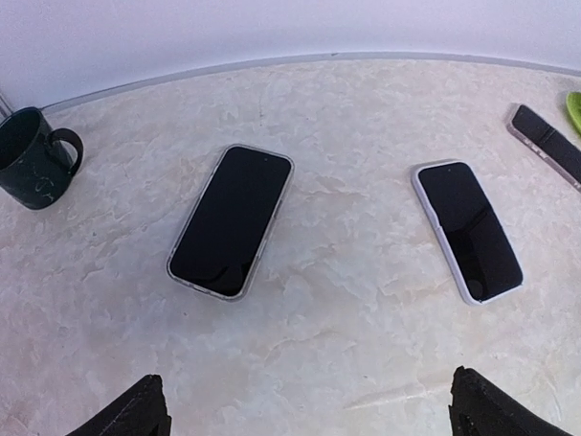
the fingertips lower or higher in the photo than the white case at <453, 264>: Lower.
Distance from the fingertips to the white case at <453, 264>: 239 millimeters.
